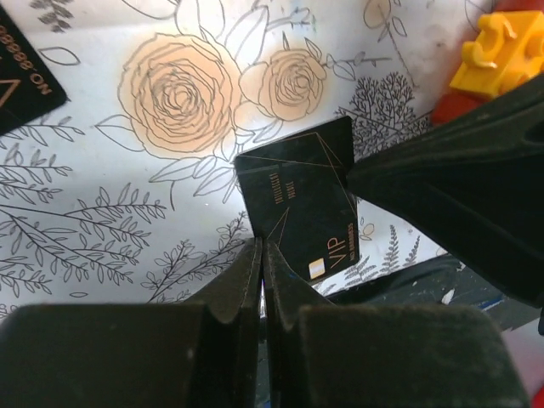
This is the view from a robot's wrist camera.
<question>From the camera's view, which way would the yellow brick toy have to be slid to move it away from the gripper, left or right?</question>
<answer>right</answer>
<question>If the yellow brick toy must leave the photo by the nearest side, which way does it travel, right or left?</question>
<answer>right</answer>
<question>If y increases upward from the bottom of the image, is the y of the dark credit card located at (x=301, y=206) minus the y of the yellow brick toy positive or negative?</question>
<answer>negative</answer>
